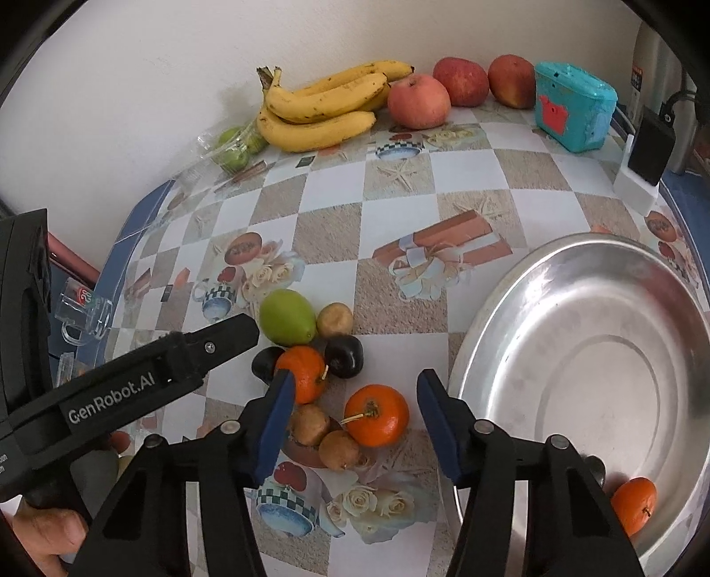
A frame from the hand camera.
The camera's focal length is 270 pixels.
I'd like the distance from the camera to the green mango seen at (288,317). (Unit: cm)
=> 17.3
Estimate the camera's range to the metal tray seen at (577,355). (Unit: cm)
=> 12.9
What's the 3D distance the metal tray seen at (577,355) to the green mango seen at (288,317)? (Unit: cm)
=> 19.3
For this image, determine the depth of the surface at (350,167). (Unit: cm)
=> 26.0
Distance between the surface at (333,372) and the surface at (262,225) please
(Unit: cm)
=> 18.5
